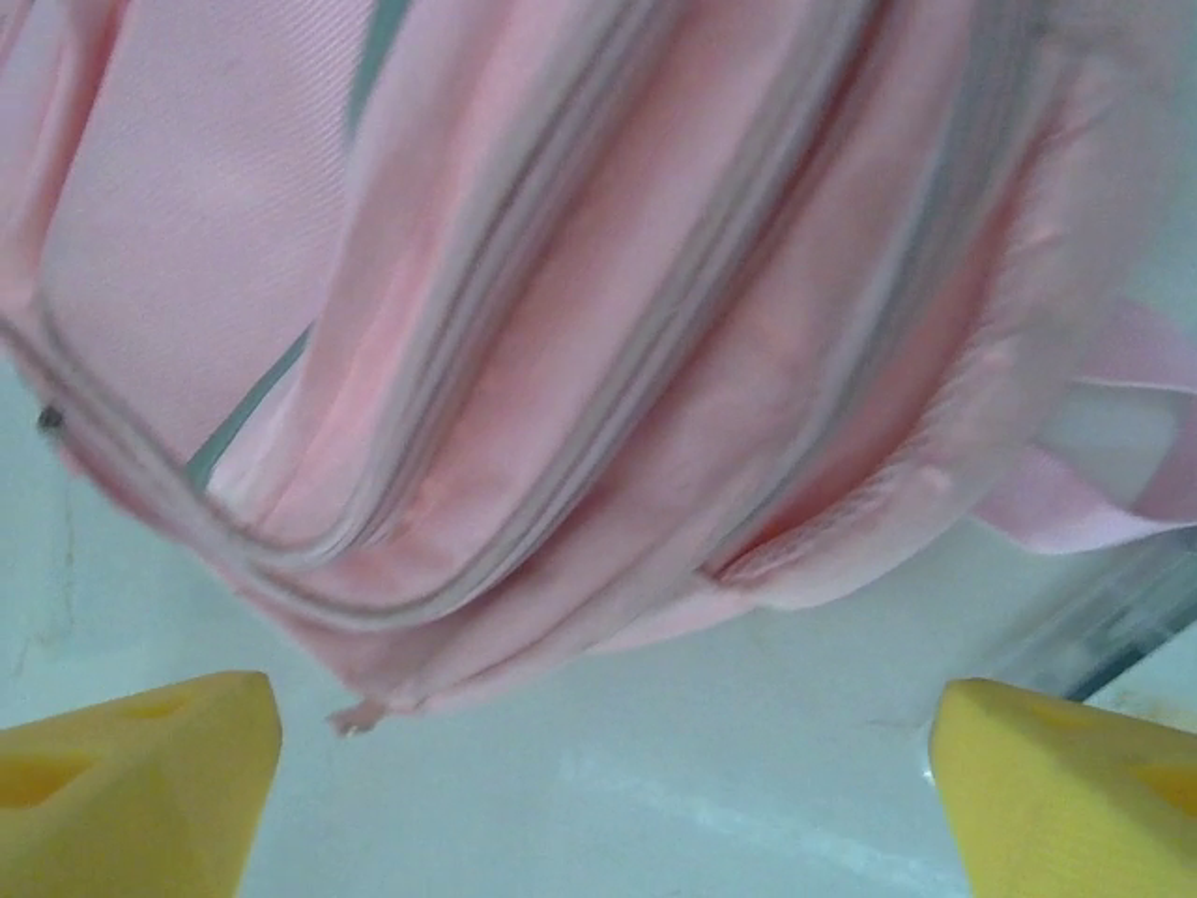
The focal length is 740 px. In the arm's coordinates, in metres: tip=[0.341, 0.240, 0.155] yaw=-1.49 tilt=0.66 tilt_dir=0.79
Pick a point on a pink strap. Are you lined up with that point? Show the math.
Pink strap: at (1123, 431)
Spot straight below the gripper: (775, 598)
Offset right in the picture ≈ 0.073 m
Offset up in the picture ≈ 0.040 m
Picture right, in the arm's axes = (cos(yaw), sin(yaw)) = (cos(-1.49), sin(-1.49)) = (0.081, -0.997)
Picture up, in the arm's axes = (-sin(yaw), cos(yaw)) = (0.997, 0.081)
Move = offset right × picture right + offset up × picture up = 0.073 × (0.081, -0.997) + 0.040 × (0.997, 0.081) = (0.046, -0.070) m
Target = tip + move = (0.341, 0.240) + (0.046, -0.070) = (0.387, 0.170) m
Length of the move = √(0.046² + (-0.070)²) = 0.084 m
Lined up (within 0.02 m)? 0.084 ≥ 0.02, so no
